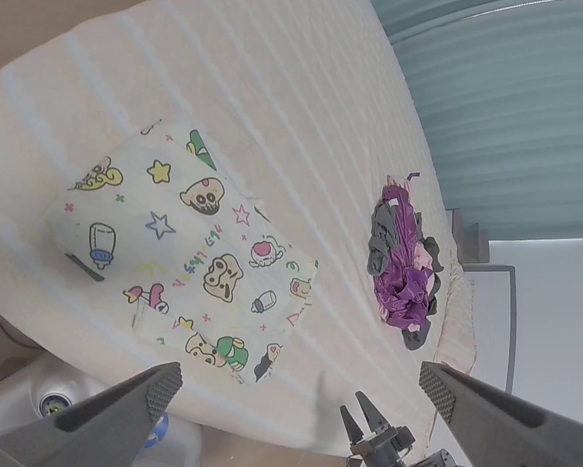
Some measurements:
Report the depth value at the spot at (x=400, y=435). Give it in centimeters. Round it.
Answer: 32 cm
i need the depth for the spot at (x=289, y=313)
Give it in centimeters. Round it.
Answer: 31 cm
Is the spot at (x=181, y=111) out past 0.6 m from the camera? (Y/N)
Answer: N
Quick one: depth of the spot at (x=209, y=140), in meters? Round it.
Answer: 0.31 m
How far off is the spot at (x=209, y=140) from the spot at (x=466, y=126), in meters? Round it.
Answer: 1.68 m
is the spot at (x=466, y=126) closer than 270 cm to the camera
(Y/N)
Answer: Y
